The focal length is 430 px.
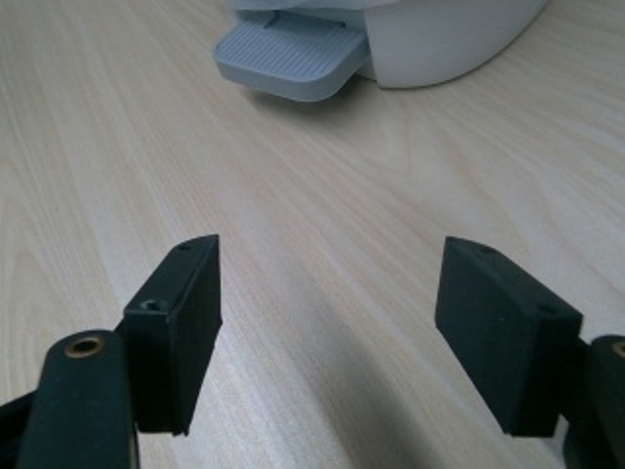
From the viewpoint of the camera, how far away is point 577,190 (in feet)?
0.501

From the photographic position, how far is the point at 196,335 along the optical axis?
8.0 cm

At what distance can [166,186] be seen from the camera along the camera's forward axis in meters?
0.198

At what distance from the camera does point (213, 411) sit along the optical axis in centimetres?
13.9

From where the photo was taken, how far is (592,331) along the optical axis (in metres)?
0.128

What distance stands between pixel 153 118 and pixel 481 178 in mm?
170

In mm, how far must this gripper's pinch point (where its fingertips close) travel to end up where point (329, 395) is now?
49

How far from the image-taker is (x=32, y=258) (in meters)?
0.194

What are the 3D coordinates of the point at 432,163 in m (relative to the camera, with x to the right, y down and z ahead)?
(0.048, -0.028, 0.172)

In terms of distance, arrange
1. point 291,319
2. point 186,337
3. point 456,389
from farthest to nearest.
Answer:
point 291,319 > point 456,389 > point 186,337

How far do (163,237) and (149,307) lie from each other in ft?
0.393

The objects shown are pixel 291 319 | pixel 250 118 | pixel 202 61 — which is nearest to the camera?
pixel 291 319

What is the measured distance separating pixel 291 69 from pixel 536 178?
10.3 centimetres

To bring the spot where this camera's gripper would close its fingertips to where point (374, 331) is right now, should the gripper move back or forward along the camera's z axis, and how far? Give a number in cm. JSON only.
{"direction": "forward", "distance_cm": 2.9}

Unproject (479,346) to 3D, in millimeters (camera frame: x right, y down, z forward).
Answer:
(33, 22, 85)

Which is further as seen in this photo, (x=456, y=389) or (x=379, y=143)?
(x=379, y=143)

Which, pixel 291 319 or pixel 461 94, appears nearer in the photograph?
pixel 291 319

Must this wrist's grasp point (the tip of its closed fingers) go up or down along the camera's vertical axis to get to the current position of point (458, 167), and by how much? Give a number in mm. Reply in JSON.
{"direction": "up", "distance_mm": 33}

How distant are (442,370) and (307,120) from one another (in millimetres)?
125

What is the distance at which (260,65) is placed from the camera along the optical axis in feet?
0.591

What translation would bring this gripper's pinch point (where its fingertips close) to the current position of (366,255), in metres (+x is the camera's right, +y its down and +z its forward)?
(0.017, 0.001, 0.044)

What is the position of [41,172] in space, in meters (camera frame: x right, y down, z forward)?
(-0.150, -0.034, 0.226)

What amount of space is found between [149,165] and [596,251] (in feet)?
0.623

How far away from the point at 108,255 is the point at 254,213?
0.228ft

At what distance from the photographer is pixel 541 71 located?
0.184 metres

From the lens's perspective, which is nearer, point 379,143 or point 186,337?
point 186,337

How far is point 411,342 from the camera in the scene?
137mm
